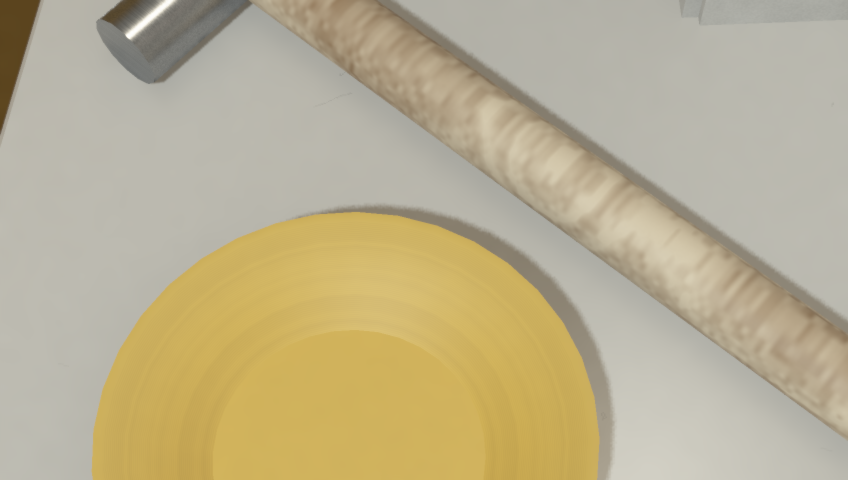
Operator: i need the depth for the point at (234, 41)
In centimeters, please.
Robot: 50.4 centimeters
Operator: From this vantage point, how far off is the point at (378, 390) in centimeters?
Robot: 44.0 centimeters
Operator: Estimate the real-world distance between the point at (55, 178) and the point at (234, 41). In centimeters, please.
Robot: 7.6 centimeters
